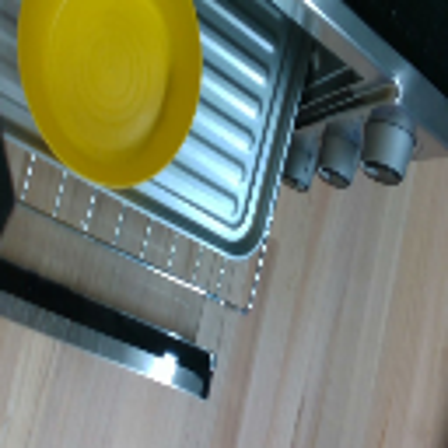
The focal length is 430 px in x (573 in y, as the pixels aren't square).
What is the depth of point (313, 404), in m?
0.504
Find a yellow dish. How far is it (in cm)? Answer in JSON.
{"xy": [106, 89], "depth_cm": 32.3}
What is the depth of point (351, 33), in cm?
27.5
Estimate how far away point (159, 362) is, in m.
0.409
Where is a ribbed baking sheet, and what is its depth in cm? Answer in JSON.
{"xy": [236, 148], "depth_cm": 36.4}
